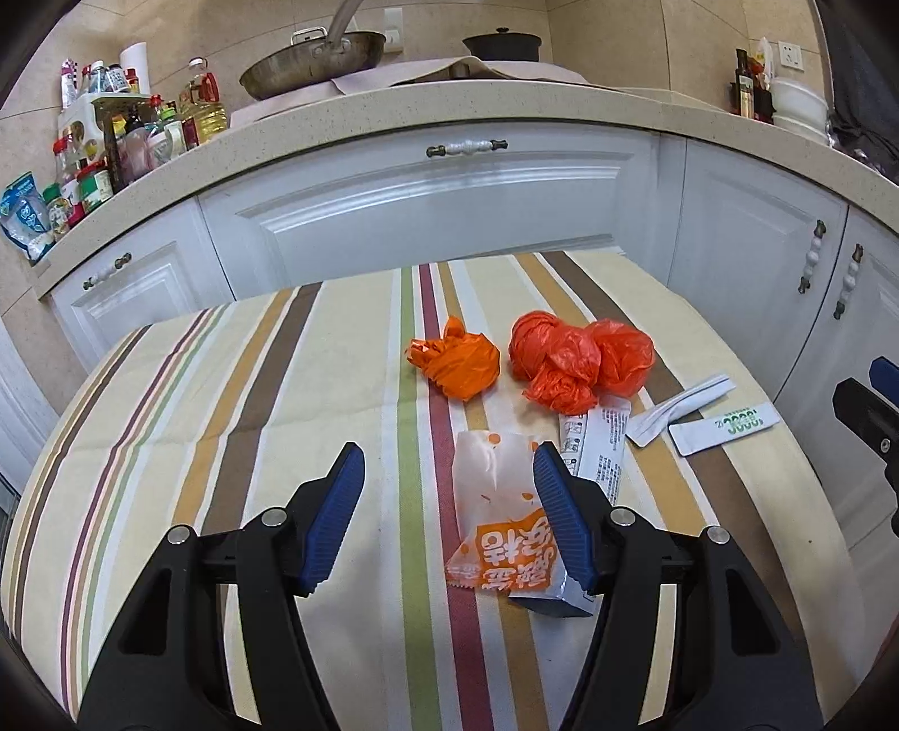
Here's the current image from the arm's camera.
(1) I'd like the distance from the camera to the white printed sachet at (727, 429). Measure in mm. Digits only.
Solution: 159
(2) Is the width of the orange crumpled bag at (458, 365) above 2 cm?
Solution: yes
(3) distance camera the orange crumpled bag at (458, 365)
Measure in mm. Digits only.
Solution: 199
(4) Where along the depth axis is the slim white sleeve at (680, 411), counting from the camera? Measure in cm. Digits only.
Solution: 18
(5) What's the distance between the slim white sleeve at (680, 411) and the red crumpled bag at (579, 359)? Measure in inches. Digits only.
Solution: 3
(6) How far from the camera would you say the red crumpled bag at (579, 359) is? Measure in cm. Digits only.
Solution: 18
